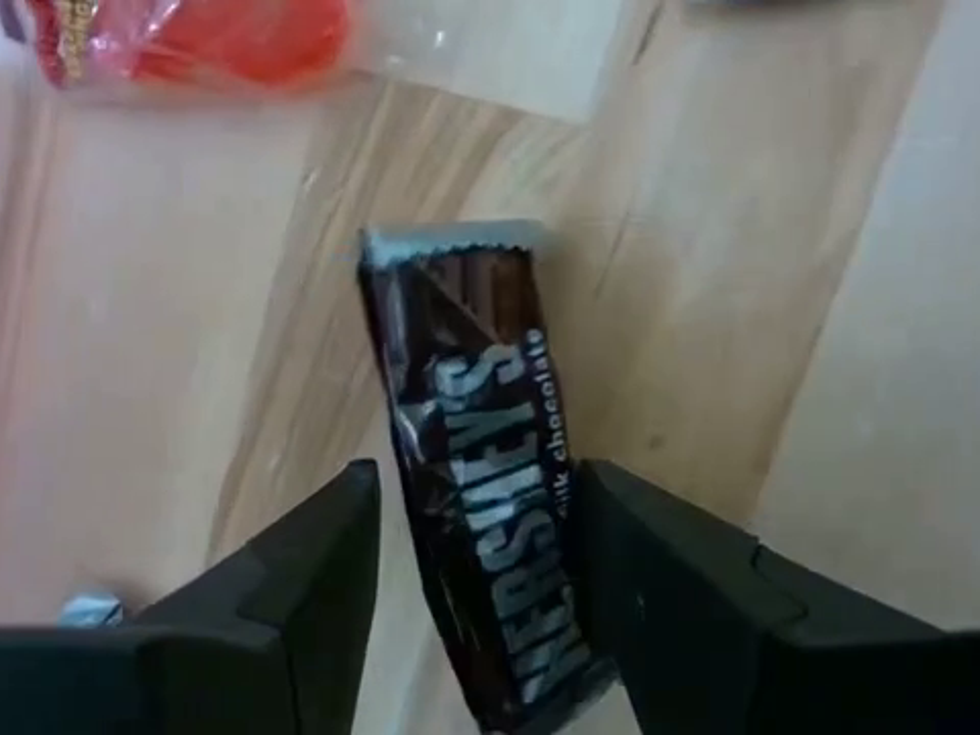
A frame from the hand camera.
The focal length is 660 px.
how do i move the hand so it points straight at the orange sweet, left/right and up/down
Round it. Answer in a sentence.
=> Move 2 inches to the left and 3 inches up to align with the orange sweet.
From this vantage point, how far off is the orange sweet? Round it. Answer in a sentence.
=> It's about 4 inches away.
